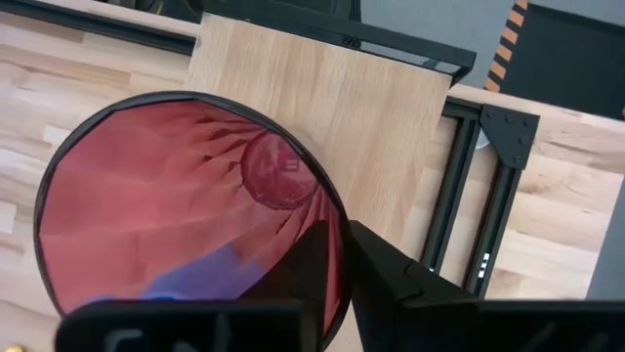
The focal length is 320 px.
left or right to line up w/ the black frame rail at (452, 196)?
The black frame rail at (452, 196)? right.
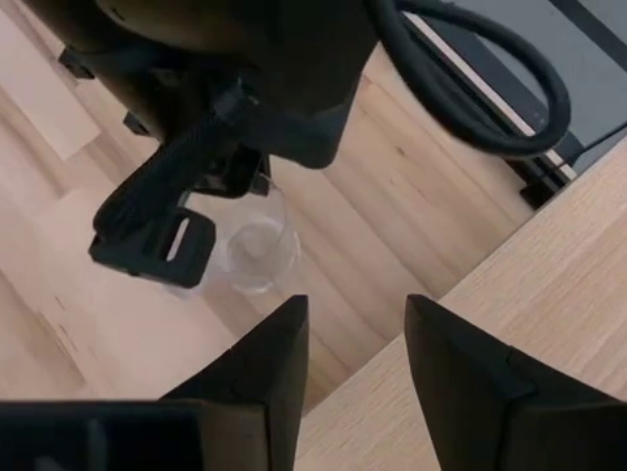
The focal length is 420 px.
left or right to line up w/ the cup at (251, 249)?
The cup at (251, 249)? left.
